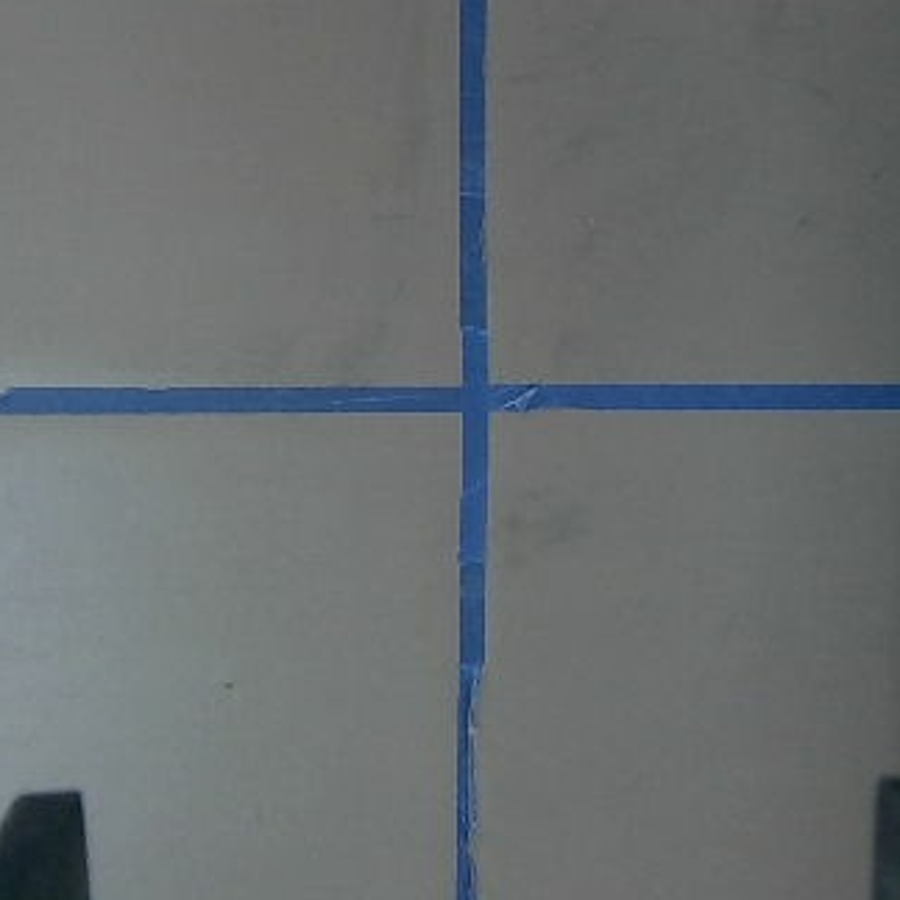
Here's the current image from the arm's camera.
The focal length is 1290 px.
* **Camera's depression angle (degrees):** 81 degrees
